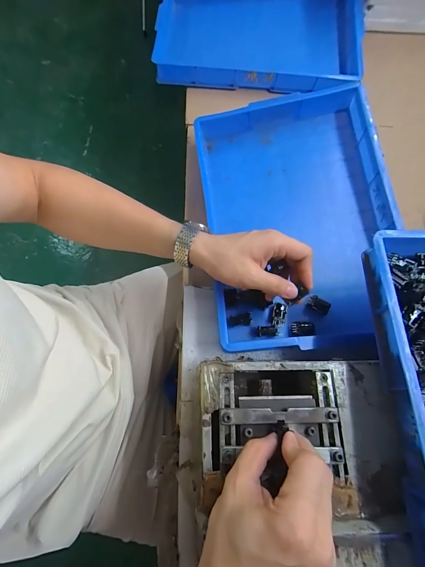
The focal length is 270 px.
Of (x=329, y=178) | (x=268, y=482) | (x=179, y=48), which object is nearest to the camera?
(x=268, y=482)

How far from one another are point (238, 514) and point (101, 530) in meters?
0.353

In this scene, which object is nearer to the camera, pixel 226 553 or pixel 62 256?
pixel 226 553

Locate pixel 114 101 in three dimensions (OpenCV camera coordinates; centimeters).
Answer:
(-60.0, -111.5, 164.4)

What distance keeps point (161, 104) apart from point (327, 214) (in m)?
1.697

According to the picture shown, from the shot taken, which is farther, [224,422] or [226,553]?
[224,422]

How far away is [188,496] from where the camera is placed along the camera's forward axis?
0.318 metres

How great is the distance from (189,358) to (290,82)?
1.816 ft

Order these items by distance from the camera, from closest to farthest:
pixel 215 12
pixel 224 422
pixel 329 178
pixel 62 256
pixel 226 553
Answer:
1. pixel 226 553
2. pixel 224 422
3. pixel 329 178
4. pixel 215 12
5. pixel 62 256

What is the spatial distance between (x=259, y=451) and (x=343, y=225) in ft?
1.195

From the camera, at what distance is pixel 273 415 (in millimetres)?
273

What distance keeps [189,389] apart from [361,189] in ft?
1.359

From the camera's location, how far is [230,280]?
0.991ft

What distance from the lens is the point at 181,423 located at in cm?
35.5

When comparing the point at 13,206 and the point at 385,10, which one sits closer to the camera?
the point at 13,206

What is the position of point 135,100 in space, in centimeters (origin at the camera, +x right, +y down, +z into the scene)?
(-48.7, -115.9, 170.5)

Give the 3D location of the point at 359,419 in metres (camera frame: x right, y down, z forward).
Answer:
(0.153, 0.142, 0.280)

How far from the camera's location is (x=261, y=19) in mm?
646

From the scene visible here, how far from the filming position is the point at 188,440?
1.122 feet

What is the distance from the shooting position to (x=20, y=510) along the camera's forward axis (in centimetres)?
29.9

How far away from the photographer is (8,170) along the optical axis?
0.969 feet

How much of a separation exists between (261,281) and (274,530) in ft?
0.672

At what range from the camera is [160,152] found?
1.744 metres
